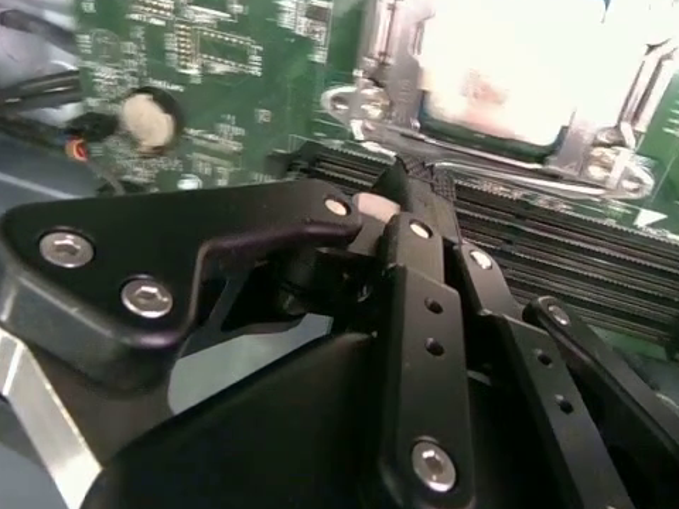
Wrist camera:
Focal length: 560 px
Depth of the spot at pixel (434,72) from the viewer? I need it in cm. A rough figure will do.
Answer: 15 centimetres
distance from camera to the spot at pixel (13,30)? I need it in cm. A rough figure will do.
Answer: 22 centimetres
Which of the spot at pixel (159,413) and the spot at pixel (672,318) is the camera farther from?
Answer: the spot at pixel (672,318)
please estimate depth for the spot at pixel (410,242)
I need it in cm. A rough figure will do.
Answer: 11 centimetres
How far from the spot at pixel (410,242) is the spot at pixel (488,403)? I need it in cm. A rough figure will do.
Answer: 4 centimetres
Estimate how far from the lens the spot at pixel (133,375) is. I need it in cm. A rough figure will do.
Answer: 7 centimetres
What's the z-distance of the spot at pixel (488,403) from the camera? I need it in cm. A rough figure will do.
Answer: 9 centimetres
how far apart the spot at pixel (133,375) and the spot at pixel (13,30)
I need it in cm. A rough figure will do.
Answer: 21 centimetres
